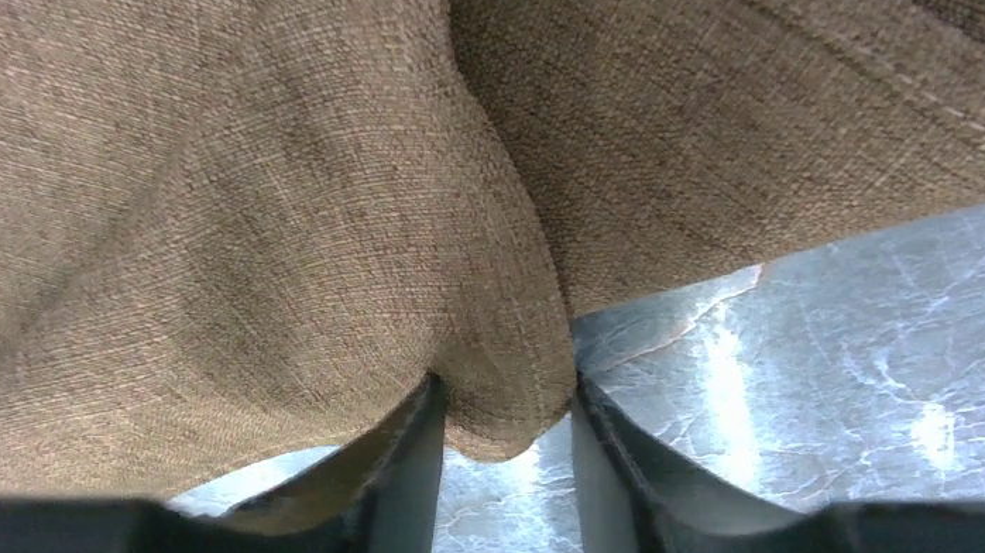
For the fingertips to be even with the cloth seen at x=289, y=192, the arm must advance 1.1 centimeters.
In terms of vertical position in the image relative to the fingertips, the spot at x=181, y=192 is further up.
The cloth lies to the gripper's left.
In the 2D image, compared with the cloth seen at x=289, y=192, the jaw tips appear lower.
